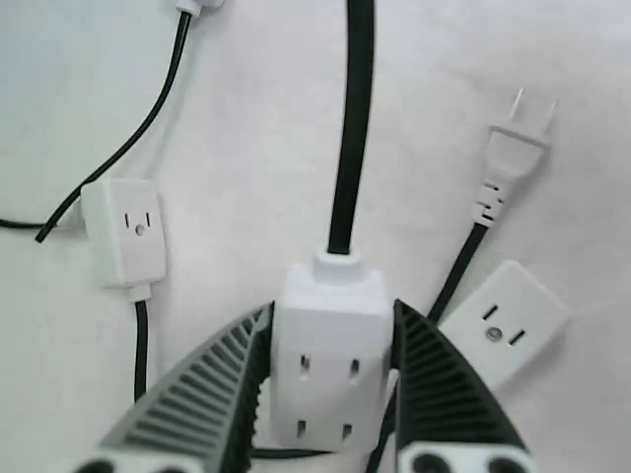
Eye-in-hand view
Of the white two-socket outlet block at [330, 369] and the loose two-prong plug at [516, 150], the camera is farther from the loose two-prong plug.
From the lens, point [441, 355] is about 10 cm away.
Depth comparison of point [87, 279] and point [520, 43]: the farther is point [87, 279].
Measured point to point, the loose two-prong plug at [516, 150] and the single socket at [129, 234] are 15 cm apart.
